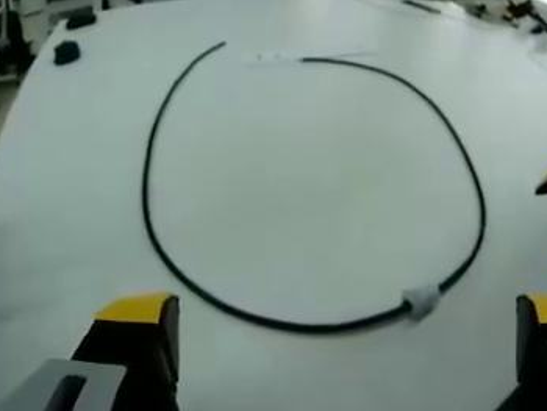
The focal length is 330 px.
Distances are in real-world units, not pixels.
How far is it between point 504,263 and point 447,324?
0.332 ft

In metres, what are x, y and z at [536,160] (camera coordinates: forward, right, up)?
(0.385, 0.398, 0.056)

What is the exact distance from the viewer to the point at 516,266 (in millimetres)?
263

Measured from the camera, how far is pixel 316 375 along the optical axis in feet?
0.692

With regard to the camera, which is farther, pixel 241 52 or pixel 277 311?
pixel 241 52

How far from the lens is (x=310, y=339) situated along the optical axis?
231 mm

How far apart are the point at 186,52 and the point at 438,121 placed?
0.478 metres

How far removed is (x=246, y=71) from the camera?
1.723 ft

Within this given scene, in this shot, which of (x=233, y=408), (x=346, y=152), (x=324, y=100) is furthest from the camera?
(x=324, y=100)

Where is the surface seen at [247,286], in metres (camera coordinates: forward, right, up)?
(0.261, -0.022, -0.065)

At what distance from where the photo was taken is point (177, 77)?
50.2 cm

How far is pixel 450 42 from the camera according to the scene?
76.2cm

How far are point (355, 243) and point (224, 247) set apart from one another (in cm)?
11.7

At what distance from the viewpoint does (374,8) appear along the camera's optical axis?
0.967m

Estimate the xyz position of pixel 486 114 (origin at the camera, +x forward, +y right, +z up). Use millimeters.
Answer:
(472, 368, 151)

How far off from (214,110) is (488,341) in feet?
1.362

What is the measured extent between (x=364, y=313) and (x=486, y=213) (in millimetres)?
194

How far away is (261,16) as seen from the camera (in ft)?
2.534

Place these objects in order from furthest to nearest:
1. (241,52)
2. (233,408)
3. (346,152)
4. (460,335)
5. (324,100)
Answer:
(241,52)
(324,100)
(346,152)
(460,335)
(233,408)

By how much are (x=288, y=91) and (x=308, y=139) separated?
5.06 inches

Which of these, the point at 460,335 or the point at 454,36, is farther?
the point at 454,36

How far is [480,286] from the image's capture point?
0.252 m

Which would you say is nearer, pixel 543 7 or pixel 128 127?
pixel 128 127
